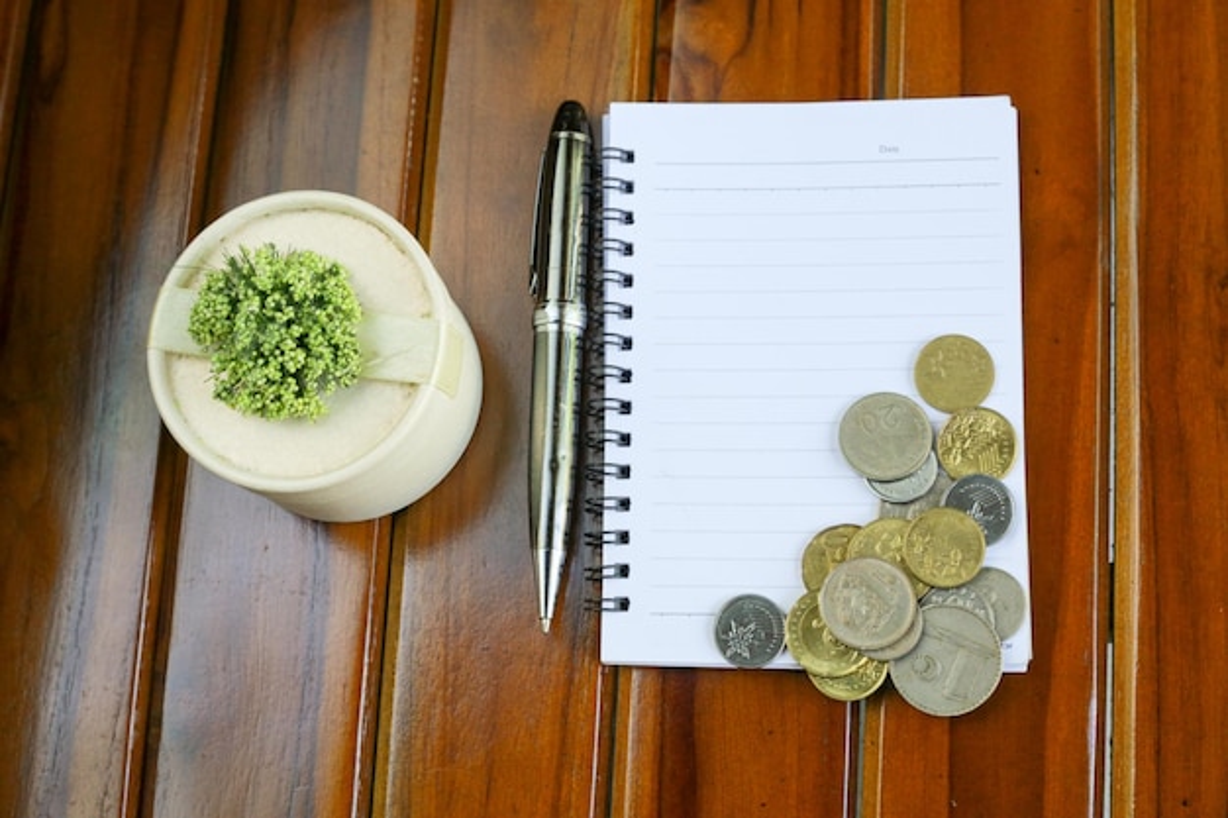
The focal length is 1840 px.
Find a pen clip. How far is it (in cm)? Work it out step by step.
Position in the image: (536, 230)
Endpoints: (534, 297), (544, 150)
Apparent size = √((544 - 534)² + (297 - 150)²) = 147 px
Physical size ≈ 3.8 cm
Distance from the camera = focal length · physical size / apparent size = 1840 · 3.8 / 147 = 47.6 cm
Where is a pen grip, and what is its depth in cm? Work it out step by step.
Position in the image: (554, 424)
Endpoints: (550, 546), (562, 310)
Apparent size = √((562 - 550)² + (546 - 310)²) = 236 px
Physical size ≈ 6.0 cm
Distance from the camera = focal length · physical size / apparent size = 1840 · 6.0 / 236 = 46.8 cm
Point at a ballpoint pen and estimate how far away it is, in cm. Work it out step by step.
Position in the image: (558, 344)
Endpoints: (546, 630), (569, 101)
Apparent size = √((569 - 546)² + (630 - 101)²) = 529 px
Physical size ≈ 13.7 cm
Distance from the camera = focal length · physical size / apparent size = 1840 · 13.7 / 529 = 47.7 cm
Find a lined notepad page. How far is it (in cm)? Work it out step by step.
Position in the image: (789, 334)
Endpoints: (640, 664), (895, 102)
Apparent size = √((895 - 640)² + (664 - 102)²) = 617 px
Physical size ≈ 16.1 cm
Distance from the camera = focal length · physical size / apparent size = 1840 · 16.1 / 617 = 48.0 cm
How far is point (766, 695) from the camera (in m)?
0.467
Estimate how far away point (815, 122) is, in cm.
48.8
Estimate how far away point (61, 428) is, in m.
0.476
